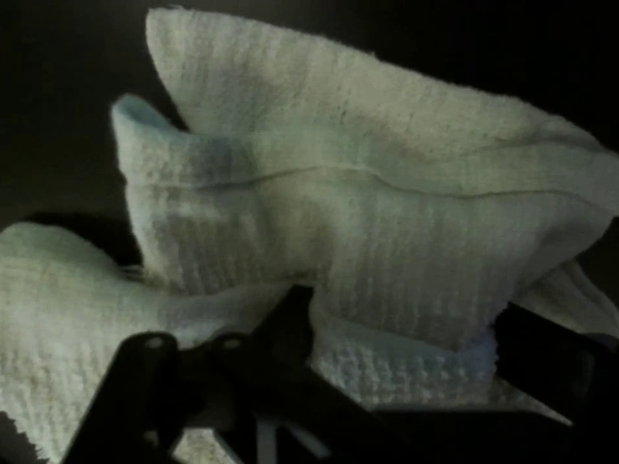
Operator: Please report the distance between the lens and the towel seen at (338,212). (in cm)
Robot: Around 13.4 centimeters.
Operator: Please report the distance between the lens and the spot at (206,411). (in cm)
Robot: Around 10.2 centimeters.
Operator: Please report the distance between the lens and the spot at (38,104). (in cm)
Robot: Around 15.2 centimeters.
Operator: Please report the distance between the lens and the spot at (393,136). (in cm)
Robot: Around 14.3 centimeters.
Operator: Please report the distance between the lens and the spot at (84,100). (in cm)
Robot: Around 15.1 centimeters.
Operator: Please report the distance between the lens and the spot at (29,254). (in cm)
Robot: Around 14.9 centimeters.
